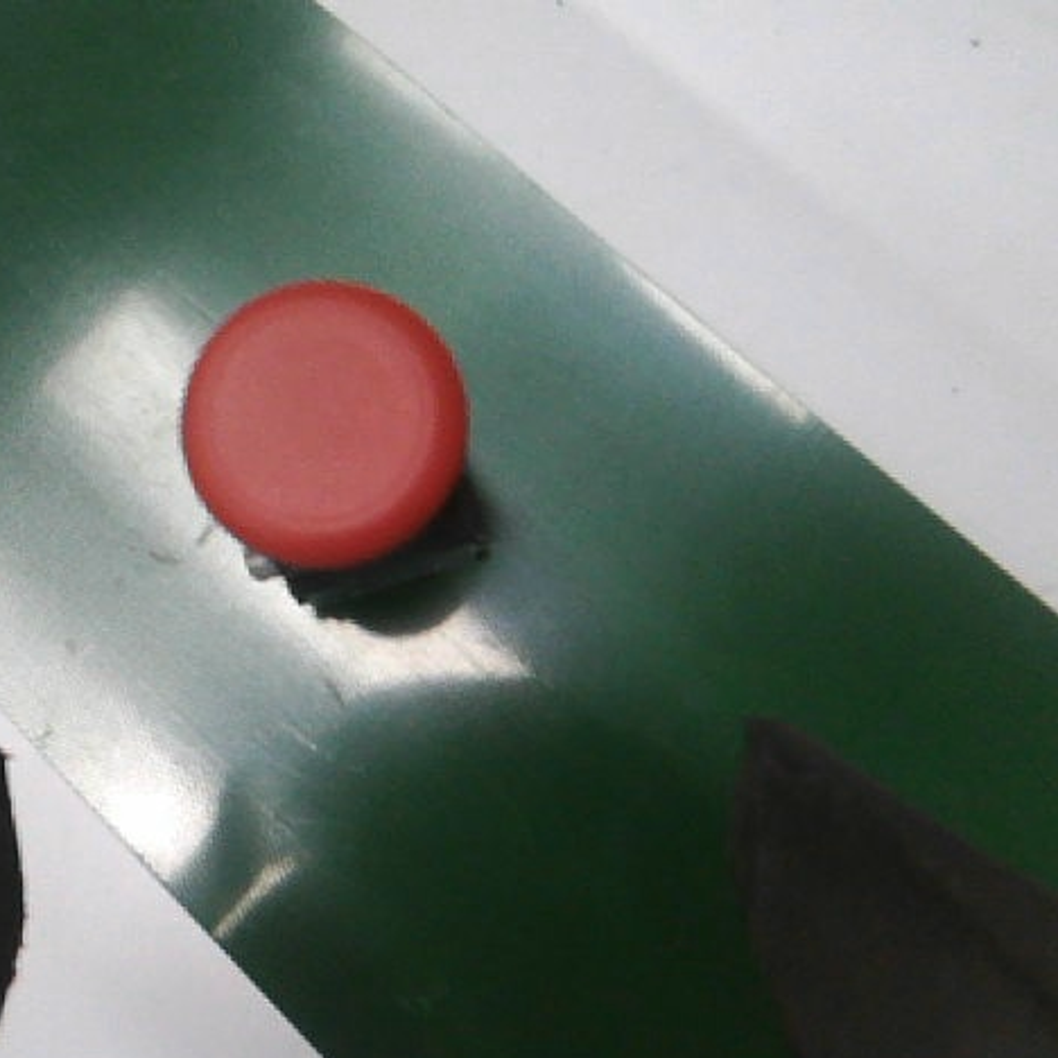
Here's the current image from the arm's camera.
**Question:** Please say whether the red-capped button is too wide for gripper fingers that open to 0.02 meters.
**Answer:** yep

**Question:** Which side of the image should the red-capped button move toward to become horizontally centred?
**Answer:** right

